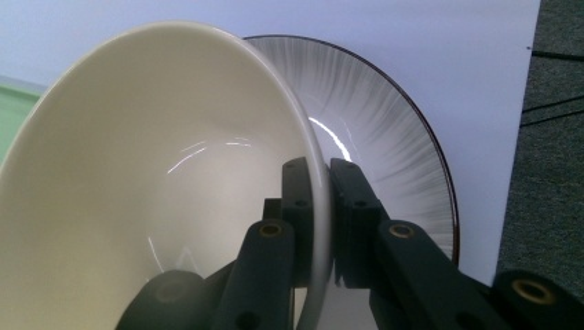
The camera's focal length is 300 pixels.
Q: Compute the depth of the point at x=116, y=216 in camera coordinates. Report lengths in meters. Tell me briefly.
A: Estimated at 0.170m.
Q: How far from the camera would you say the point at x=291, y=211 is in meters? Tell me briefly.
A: Close to 0.075m.
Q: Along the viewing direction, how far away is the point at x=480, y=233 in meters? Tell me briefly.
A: Roughly 0.133m from the viewpoint.
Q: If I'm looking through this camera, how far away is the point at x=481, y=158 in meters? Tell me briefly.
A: Around 0.143m.
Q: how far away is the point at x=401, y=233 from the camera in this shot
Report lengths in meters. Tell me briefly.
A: 0.069m or so.
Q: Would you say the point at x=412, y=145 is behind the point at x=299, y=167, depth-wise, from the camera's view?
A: Yes
